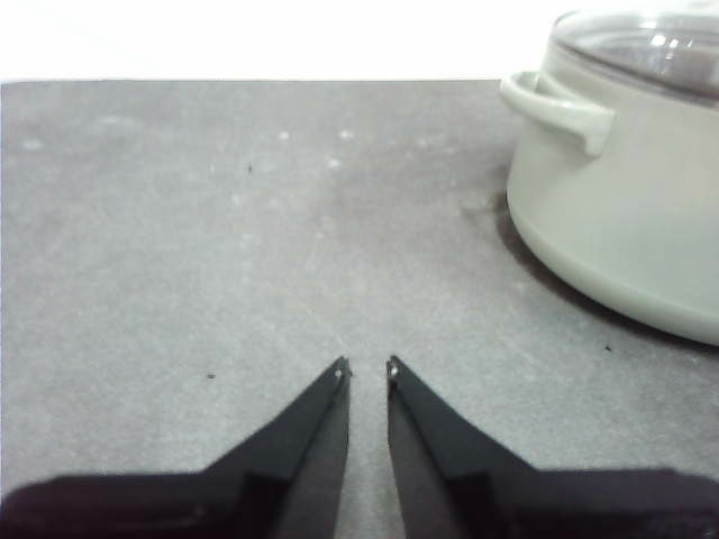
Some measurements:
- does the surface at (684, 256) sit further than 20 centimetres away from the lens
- Yes
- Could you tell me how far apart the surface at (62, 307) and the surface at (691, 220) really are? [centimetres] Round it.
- About 34 centimetres
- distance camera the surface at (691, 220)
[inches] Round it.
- About 9 inches
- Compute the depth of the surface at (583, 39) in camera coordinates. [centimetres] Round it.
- About 34 centimetres
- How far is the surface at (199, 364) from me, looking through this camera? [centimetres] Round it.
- About 27 centimetres
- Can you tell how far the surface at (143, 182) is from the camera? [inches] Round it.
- About 17 inches
